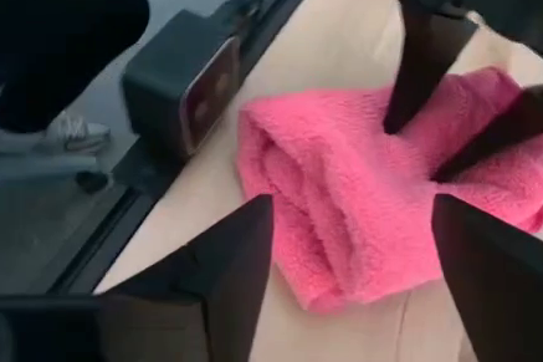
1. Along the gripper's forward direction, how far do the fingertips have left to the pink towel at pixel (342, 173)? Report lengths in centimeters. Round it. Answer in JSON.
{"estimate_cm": 6}
